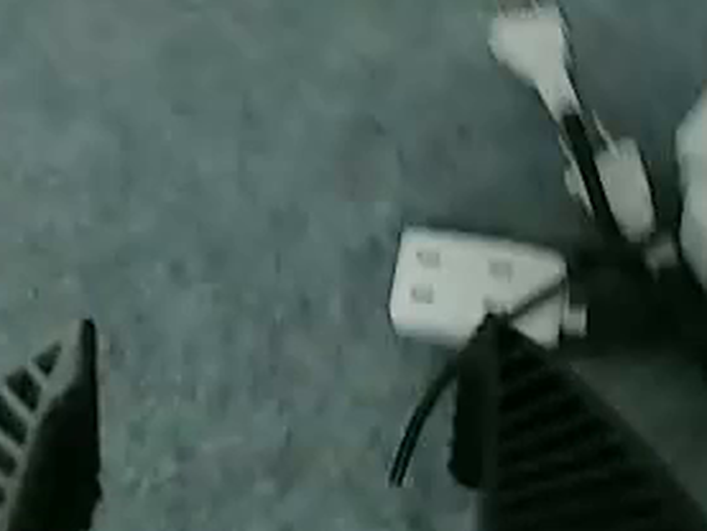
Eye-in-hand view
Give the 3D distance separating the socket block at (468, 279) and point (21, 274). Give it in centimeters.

13.9 cm.

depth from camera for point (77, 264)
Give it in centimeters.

35.6 cm.

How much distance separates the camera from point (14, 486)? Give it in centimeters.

10.0 cm.

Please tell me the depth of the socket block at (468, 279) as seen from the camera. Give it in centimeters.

33.2 cm.

